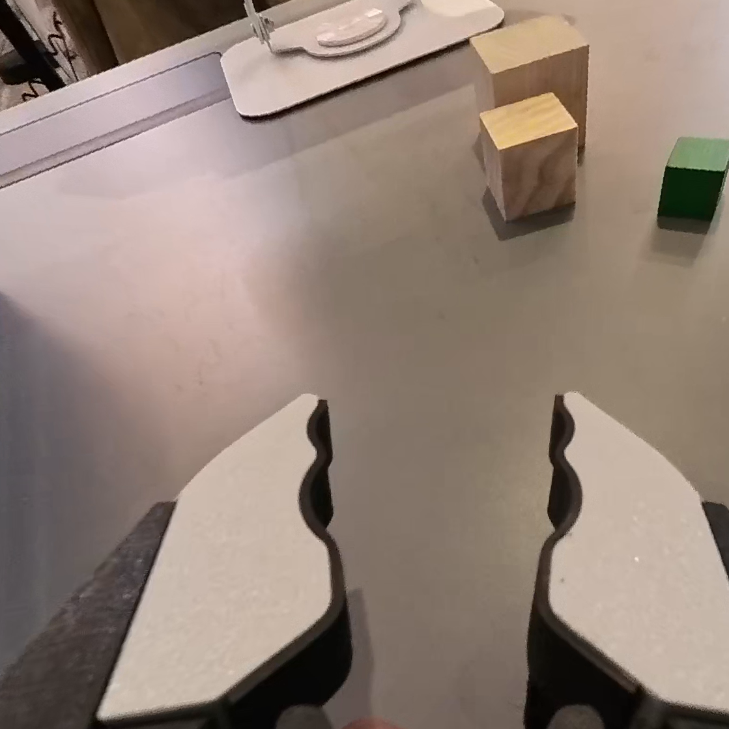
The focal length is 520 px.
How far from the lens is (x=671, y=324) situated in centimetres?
20.5

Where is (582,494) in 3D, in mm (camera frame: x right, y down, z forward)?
(38, 23, 85)

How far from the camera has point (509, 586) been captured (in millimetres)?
157

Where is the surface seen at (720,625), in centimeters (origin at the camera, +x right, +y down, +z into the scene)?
(4.7, 3.5, 5.9)

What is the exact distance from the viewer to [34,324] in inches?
13.60

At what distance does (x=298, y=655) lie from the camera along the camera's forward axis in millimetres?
64

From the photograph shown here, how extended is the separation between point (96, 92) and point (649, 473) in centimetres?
64.2

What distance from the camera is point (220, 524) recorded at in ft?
0.29

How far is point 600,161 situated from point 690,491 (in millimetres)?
259

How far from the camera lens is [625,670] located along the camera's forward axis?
2.18 inches

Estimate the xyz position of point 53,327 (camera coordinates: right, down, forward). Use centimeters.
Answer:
(-17.2, -1.6, 33.6)

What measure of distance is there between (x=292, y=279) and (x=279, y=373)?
67 mm

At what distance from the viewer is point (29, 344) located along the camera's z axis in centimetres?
33.3

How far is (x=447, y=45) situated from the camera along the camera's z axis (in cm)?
43.6

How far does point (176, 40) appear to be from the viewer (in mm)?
1563
